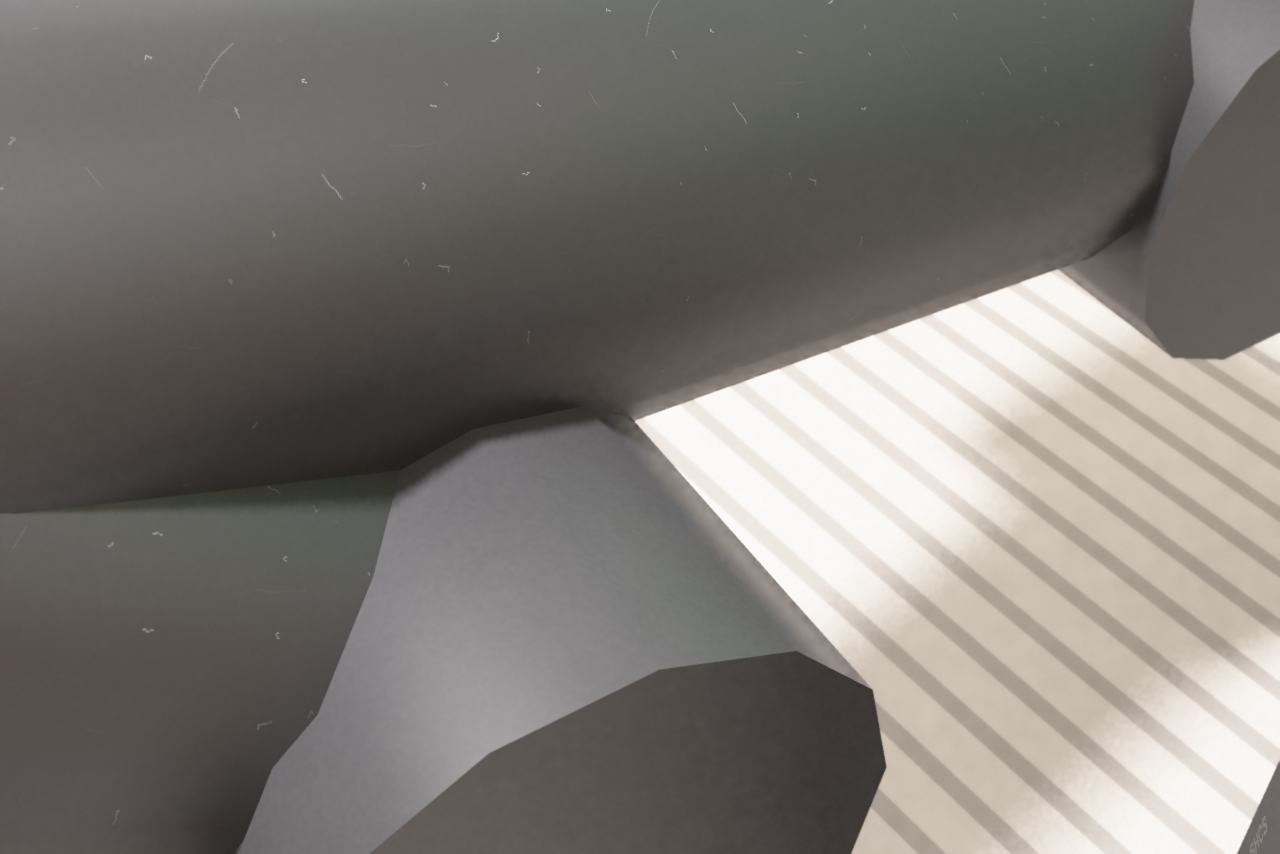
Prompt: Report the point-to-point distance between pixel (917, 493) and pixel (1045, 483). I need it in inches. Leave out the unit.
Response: 1.5

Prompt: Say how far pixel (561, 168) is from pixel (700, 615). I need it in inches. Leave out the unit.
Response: 1.9

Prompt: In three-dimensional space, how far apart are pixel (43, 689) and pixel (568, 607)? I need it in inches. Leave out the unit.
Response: 1.8

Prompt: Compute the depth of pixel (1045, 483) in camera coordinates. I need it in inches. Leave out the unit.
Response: 18.9

